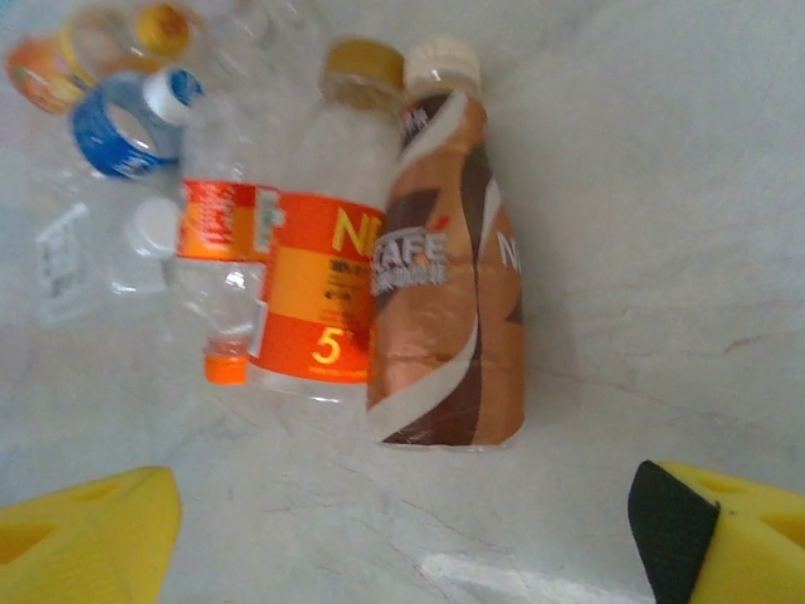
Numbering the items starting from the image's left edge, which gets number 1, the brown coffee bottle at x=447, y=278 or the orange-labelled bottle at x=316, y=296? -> The orange-labelled bottle.
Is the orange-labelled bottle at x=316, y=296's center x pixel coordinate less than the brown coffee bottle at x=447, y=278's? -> Yes.
